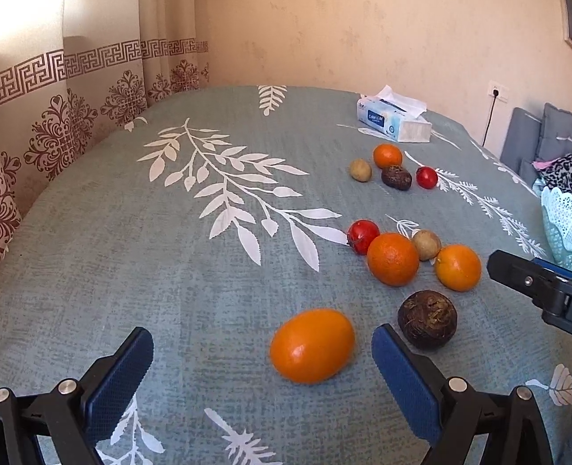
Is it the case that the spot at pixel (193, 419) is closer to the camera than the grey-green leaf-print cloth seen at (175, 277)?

Yes

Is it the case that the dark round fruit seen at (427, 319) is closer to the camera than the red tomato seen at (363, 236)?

Yes

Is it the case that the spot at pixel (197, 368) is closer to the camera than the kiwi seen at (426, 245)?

Yes

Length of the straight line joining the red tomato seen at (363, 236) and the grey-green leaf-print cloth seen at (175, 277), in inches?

5.6 inches

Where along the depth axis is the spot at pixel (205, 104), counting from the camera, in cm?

50.4 centimetres

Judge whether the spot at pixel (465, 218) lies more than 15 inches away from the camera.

No

